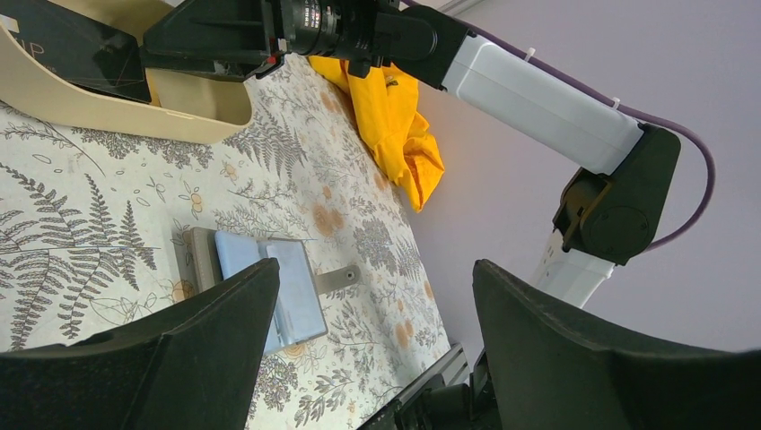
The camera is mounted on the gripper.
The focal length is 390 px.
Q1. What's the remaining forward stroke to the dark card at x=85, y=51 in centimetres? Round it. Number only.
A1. 15

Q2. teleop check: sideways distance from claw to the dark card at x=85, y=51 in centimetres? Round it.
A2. left: 19

